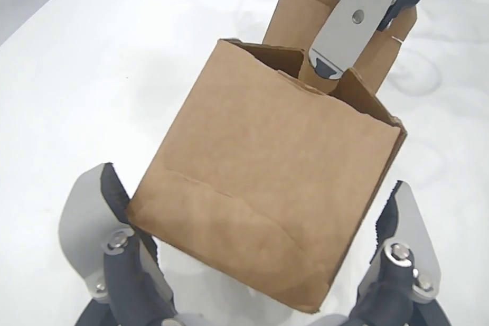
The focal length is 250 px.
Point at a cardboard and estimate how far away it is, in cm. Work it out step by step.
Position in the image: (260, 183)
Endpoints: (177, 114), (365, 211)
Span in pixels = sqrt((365 - 177)**2 + (211 - 114)**2) = 212 px
Physical span ~ 8.2 cm
Distance from the camera = focal length * physical span / span in pixels = 250 * 8.2 / 212 = 9.7 cm
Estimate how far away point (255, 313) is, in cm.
15.5
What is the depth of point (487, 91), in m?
0.277
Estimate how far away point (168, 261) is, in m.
0.162
